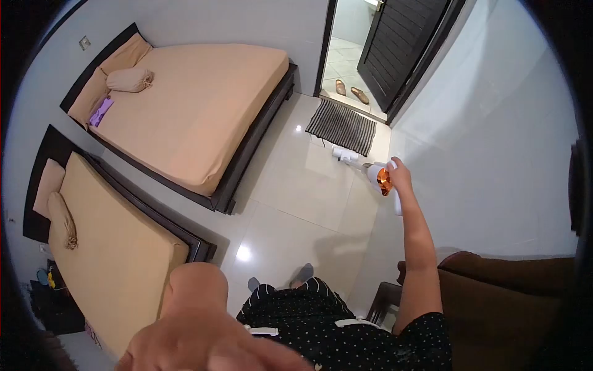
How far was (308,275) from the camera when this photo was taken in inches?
45.41

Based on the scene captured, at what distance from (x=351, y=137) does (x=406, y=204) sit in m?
1.197

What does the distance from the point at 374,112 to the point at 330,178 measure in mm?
847

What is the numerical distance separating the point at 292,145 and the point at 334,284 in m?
1.058

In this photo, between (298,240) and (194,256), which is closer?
(194,256)

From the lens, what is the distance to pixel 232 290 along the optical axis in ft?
3.644

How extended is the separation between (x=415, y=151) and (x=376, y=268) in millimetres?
1055

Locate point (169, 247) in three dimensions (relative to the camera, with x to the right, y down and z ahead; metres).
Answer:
(-0.584, 0.287, 0.725)

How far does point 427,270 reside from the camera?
27.8cm

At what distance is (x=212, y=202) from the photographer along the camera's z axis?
3.146ft

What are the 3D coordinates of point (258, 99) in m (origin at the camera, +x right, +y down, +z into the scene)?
(-0.209, -0.531, 1.053)

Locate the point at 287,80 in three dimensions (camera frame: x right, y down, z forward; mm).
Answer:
(-43, -818, 1304)

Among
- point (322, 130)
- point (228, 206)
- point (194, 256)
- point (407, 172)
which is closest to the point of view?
point (407, 172)

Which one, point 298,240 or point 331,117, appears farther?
point 331,117

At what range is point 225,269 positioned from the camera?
1.161 meters

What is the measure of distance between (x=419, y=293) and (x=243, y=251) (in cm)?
113.9

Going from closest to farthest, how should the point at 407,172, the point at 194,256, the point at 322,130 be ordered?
the point at 407,172, the point at 194,256, the point at 322,130

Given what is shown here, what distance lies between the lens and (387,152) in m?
1.483

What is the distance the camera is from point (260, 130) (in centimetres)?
124.4

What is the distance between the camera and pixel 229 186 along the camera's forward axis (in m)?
1.098

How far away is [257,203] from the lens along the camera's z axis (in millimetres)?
1291

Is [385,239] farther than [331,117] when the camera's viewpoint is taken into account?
No

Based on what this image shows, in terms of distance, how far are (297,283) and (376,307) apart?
1.864 feet
